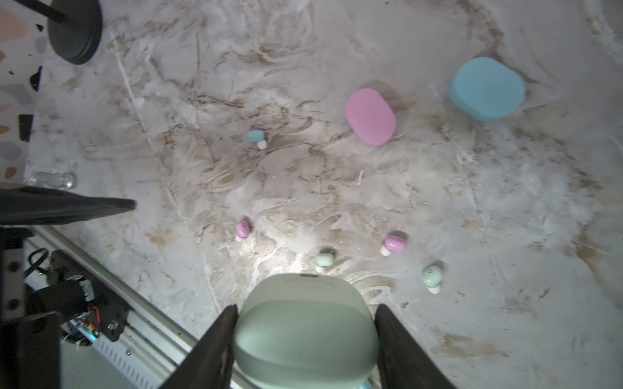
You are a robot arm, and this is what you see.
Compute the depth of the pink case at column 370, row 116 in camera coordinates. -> 23 centimeters
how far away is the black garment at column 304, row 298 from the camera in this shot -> I can't answer that: there isn't a black garment in the photo.
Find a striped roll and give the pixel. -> I don't see a striped roll.
